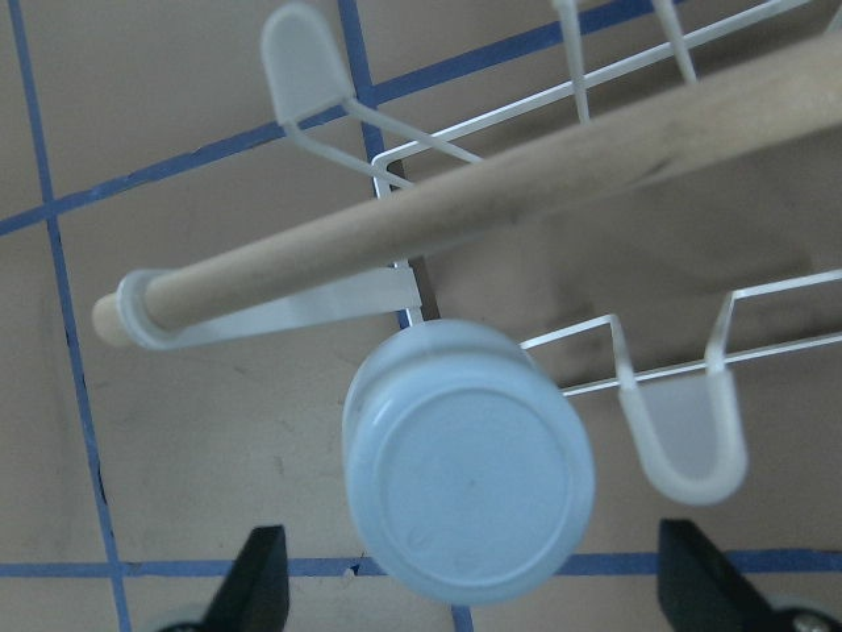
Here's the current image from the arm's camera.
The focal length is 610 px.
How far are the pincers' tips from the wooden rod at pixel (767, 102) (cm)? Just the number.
12.1
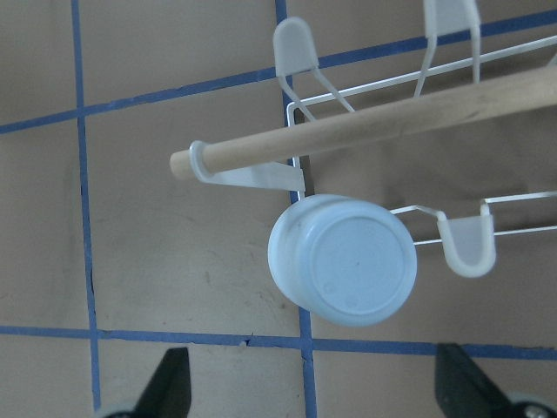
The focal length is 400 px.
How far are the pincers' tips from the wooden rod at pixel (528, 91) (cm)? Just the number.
12.8
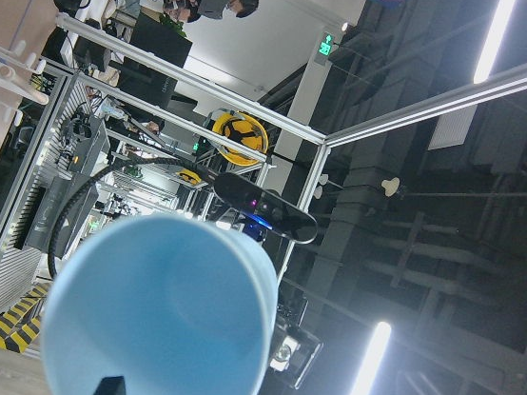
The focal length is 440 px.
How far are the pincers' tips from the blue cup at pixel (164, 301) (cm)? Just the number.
6.7
